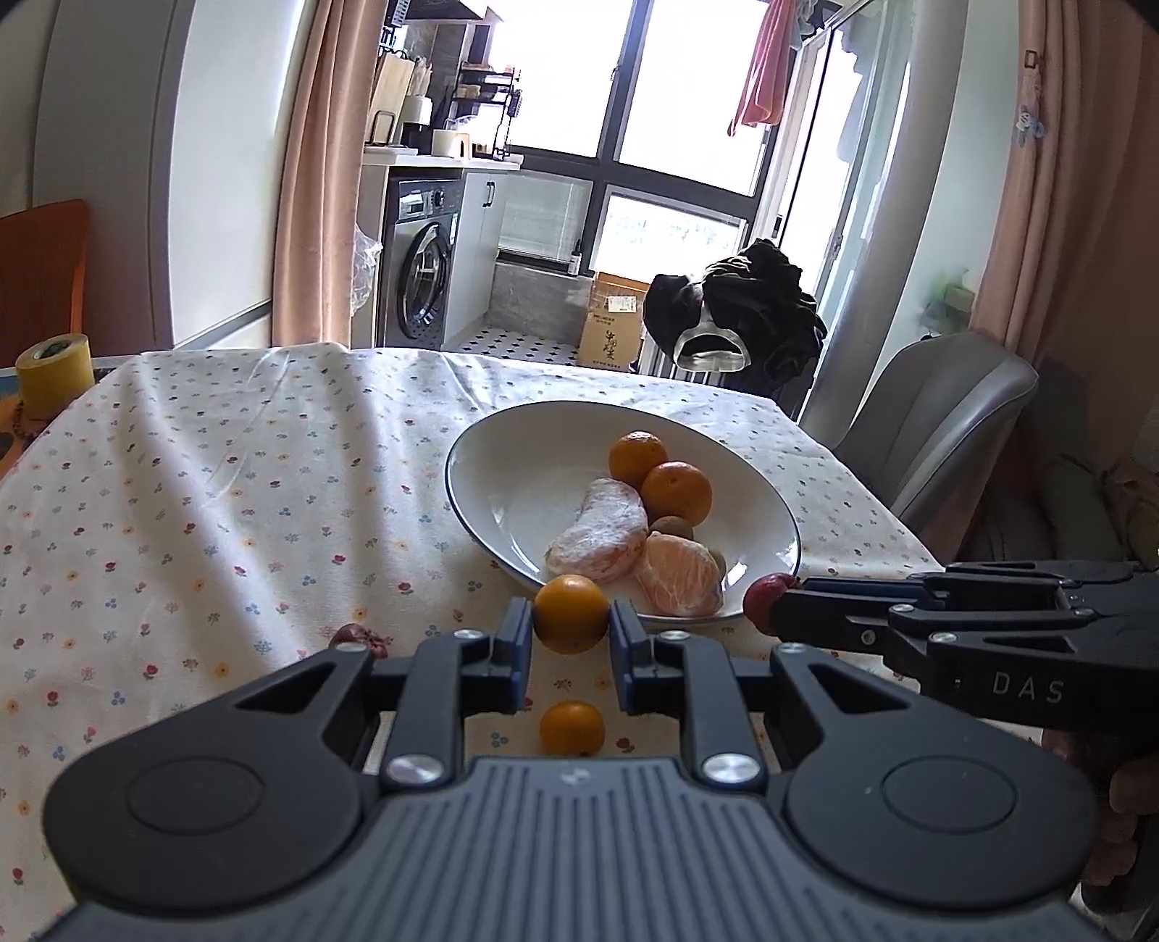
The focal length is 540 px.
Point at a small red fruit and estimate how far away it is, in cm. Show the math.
Position in the image: (765, 596)
Opposite edges: (755, 627), (779, 572)
Apparent span = √((779 − 755)² + (627 − 572)²) = 60 px
Real span ≈ 2.2 cm
Distance = focal length × real span / apparent span = 540 × 2.2 / 60 = 19.8 cm
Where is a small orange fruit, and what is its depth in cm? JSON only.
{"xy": [571, 612], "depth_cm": 13.6}
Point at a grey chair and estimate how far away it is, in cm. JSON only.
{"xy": [935, 413], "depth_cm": 98.5}
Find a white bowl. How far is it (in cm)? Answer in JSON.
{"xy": [508, 464], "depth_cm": 33.2}
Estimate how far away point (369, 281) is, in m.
1.393
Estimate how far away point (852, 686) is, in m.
0.078
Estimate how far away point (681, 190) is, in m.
2.446
